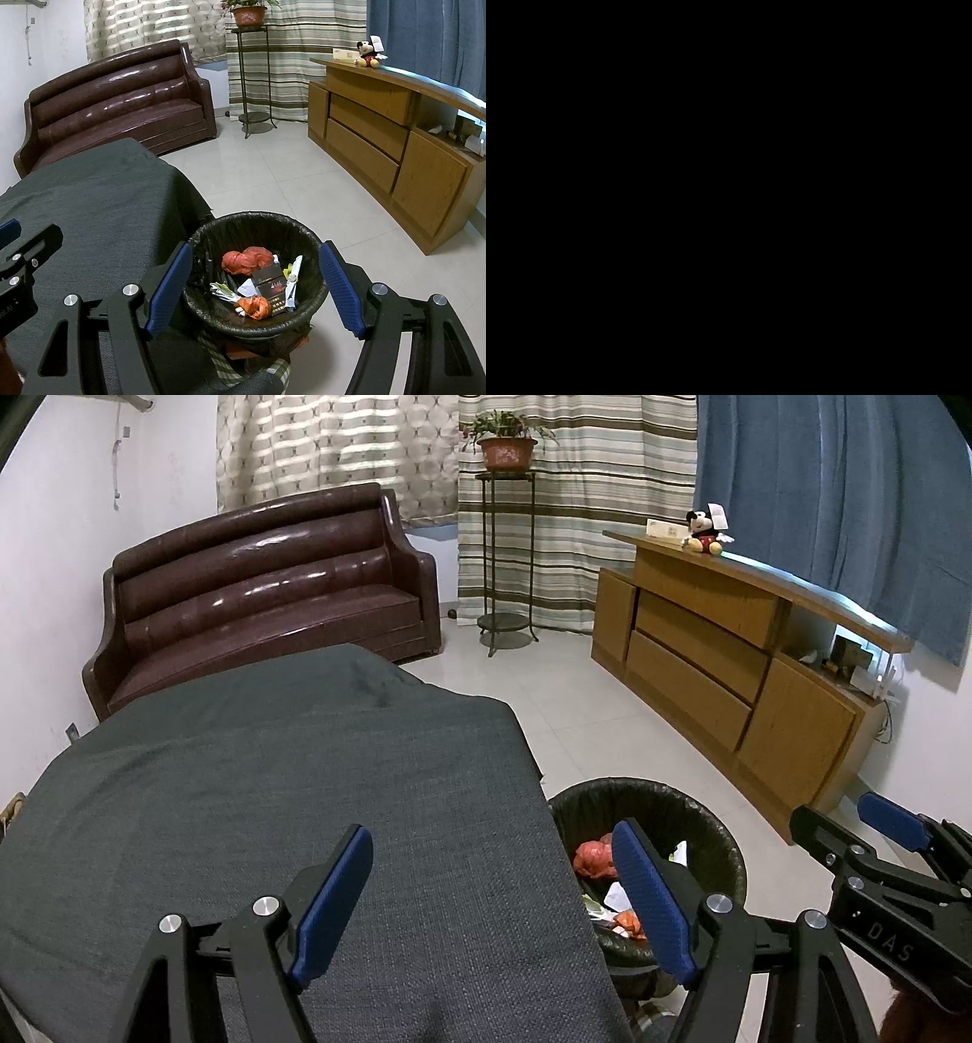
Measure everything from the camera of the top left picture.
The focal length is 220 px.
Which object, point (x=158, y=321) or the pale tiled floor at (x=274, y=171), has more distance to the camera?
the pale tiled floor at (x=274, y=171)
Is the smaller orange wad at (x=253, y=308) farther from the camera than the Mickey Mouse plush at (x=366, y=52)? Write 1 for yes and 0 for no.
0
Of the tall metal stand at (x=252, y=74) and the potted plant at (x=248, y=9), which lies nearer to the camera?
the potted plant
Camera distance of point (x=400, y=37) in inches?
31.5 inches
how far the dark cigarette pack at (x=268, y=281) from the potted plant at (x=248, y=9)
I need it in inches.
65.0 inches
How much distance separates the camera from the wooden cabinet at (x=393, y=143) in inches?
30.6 inches
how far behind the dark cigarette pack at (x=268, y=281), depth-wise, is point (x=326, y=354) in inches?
6.7 inches
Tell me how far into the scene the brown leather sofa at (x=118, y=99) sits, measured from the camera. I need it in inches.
64.7 inches
